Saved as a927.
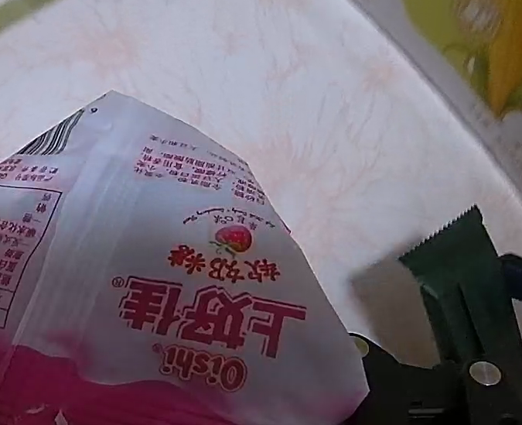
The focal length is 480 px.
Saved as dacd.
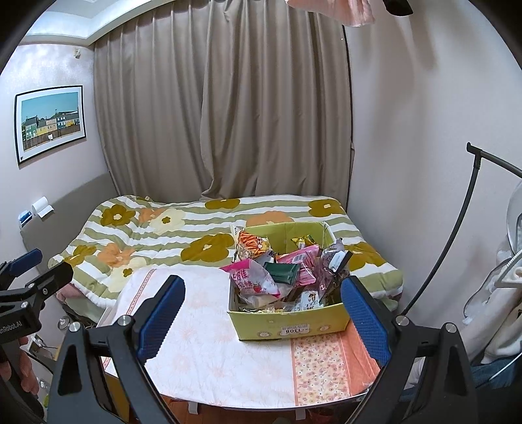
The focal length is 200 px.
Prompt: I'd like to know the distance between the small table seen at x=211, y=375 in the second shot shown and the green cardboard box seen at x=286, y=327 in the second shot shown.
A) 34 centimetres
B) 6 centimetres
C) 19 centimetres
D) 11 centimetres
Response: C

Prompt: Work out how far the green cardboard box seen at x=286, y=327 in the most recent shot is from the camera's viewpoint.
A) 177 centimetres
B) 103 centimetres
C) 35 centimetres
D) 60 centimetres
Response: C

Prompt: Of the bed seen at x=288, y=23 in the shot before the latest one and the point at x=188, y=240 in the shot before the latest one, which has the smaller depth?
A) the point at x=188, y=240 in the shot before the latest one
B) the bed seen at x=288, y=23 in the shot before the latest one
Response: A

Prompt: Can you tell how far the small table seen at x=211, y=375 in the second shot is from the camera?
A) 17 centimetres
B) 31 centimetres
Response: B

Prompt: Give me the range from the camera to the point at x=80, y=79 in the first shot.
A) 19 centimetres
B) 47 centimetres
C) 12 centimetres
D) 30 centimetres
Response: A

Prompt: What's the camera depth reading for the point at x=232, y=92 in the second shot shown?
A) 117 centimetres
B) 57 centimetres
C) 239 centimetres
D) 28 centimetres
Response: A

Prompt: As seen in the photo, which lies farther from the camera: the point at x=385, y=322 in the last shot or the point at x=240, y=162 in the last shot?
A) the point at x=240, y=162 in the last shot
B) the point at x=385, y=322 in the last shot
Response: A

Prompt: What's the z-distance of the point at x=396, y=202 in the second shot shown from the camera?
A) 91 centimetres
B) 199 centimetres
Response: A

